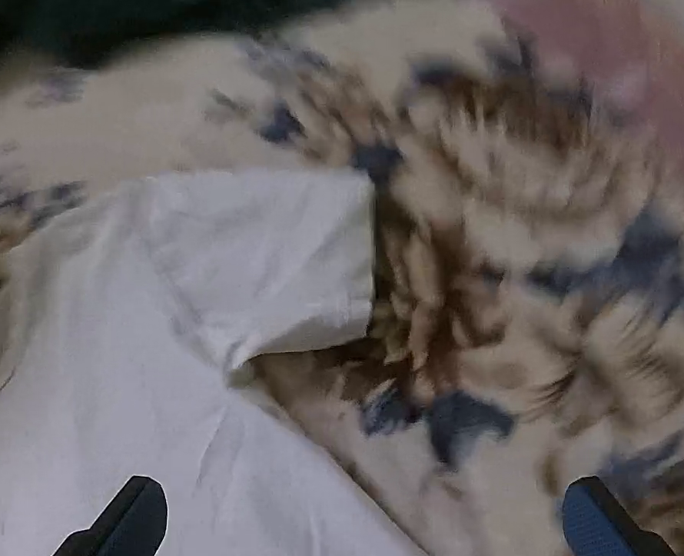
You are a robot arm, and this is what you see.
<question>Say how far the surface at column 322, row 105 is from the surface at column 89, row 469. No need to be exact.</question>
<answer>About 32 centimeters.</answer>
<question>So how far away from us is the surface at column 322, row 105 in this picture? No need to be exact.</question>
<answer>About 33 centimeters.</answer>
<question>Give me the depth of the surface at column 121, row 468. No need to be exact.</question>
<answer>About 31 centimeters.</answer>
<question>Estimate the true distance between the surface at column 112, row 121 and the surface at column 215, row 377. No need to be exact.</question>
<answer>About 23 centimeters.</answer>
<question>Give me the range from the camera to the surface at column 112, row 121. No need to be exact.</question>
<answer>About 35 centimeters.</answer>
